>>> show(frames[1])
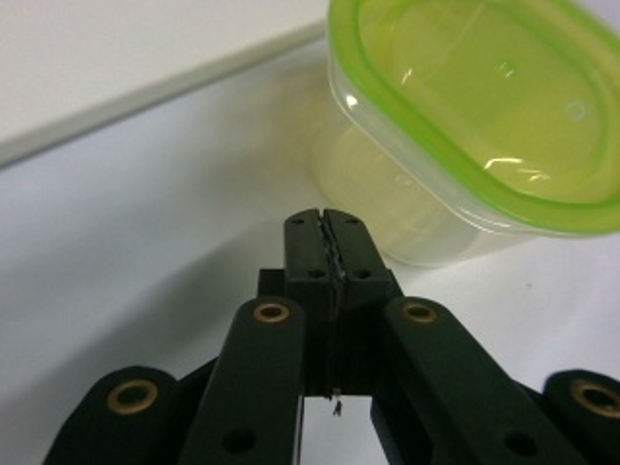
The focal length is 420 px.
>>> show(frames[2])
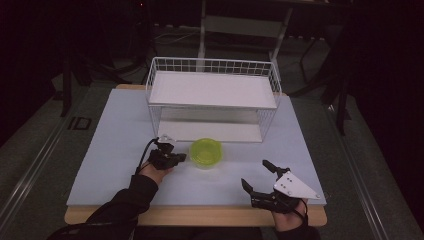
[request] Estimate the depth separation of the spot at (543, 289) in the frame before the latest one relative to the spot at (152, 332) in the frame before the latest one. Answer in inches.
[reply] Around 2.1in
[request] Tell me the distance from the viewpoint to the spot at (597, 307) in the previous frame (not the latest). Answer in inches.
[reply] Around 6.8in
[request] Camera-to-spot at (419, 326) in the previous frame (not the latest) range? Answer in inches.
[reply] Around 2.8in
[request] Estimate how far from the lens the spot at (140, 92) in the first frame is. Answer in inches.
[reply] Around 5.4in
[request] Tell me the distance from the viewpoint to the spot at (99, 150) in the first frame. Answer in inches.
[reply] Around 5.3in
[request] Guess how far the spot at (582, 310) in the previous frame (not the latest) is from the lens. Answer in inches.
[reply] Around 6.6in
